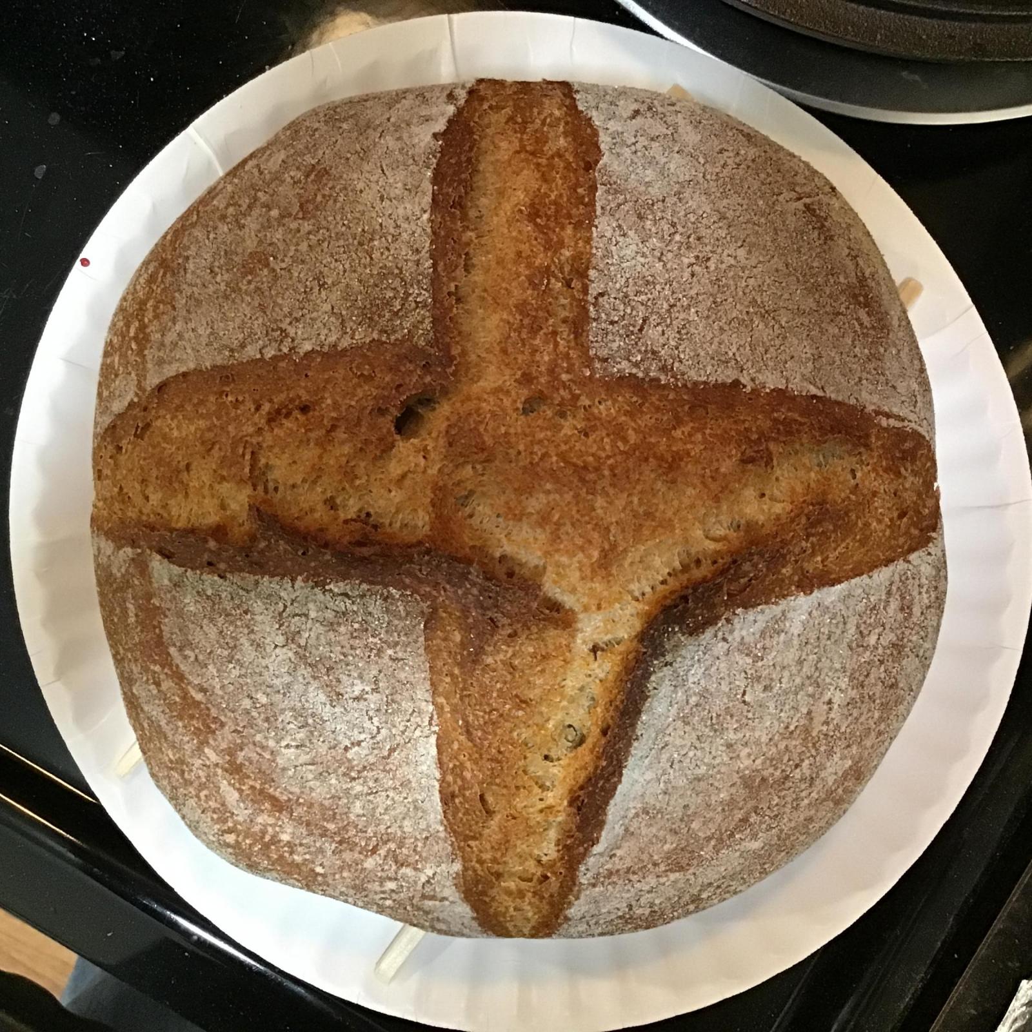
**Question:** How broad is the round loaf of bread near (514,508)? A rough figure will do.
**Answer:** about 19 centimeters

